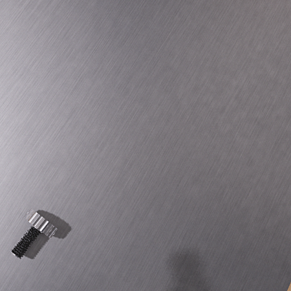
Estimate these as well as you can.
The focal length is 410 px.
<question>What's the sideways correction so the jaws line up with the bolt? Answer in a sentence.</question>
<answer>The side-to-side move that centers the gripper on the bolt is 0.073 metres to the left.</answer>
<question>How far ahead along the tool axis is the bolt from the TCP? Answer in a sentence.</question>
<answer>The fingertips would draw even with the bolt after a forward move of 0.130 metres.</answer>
